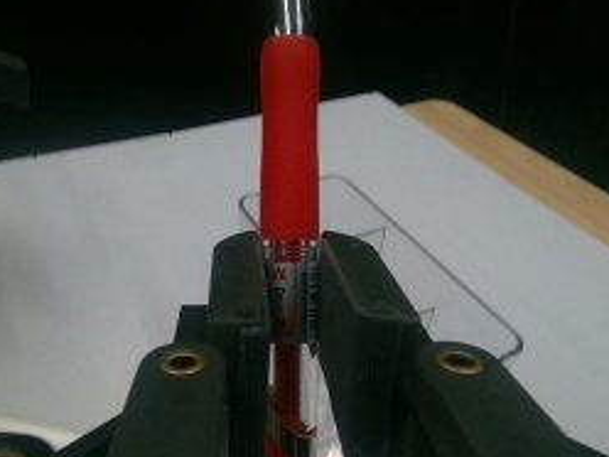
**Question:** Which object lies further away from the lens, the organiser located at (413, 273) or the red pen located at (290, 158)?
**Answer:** The organiser

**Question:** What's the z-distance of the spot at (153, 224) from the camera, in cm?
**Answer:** 40.6 cm

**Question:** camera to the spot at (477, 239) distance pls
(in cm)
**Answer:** 43.2 cm

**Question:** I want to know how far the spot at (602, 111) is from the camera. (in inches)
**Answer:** 60.3 in

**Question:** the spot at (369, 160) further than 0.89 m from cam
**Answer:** No

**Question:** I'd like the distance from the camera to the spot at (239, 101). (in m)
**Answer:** 1.218 m

